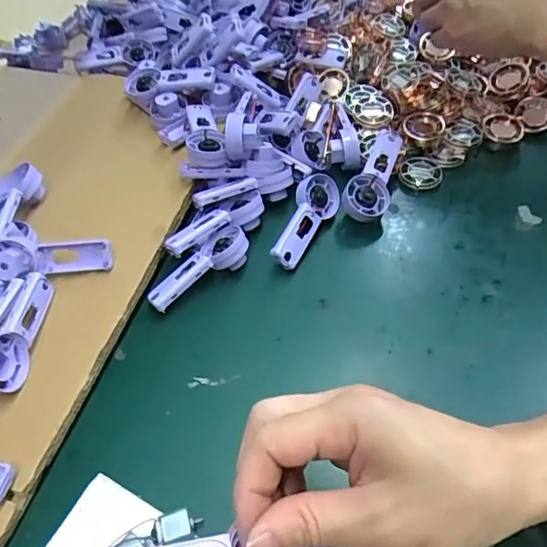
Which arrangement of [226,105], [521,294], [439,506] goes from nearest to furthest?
1. [439,506]
2. [521,294]
3. [226,105]

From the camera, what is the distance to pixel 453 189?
463 millimetres

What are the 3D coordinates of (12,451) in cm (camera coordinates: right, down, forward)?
(-16.9, 11.5, 32.2)

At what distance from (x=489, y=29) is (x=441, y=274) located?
0.680 feet

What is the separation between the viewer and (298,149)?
471mm

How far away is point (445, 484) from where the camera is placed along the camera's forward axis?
0.195 metres

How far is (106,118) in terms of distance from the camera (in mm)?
538

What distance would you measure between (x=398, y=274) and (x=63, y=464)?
0.285 m

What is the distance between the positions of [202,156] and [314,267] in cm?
13.7

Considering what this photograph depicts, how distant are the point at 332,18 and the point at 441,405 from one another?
1.507ft

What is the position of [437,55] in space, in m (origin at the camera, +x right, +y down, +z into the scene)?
(0.178, -0.236, 0.541)

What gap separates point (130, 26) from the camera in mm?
618

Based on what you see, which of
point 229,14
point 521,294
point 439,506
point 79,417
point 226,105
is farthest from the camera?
point 229,14

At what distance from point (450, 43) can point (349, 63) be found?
138 millimetres

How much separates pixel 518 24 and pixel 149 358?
39.3 centimetres

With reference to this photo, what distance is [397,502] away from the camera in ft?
0.638

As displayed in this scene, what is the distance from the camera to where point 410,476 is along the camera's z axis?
0.643 ft

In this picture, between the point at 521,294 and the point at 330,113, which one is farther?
the point at 330,113

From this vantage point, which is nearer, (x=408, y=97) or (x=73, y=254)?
(x=73, y=254)

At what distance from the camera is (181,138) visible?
1.580 ft

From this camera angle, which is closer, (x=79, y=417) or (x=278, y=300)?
(x=79, y=417)

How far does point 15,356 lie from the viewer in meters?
0.353

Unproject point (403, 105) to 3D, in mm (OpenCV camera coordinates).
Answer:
(130, -168, 500)
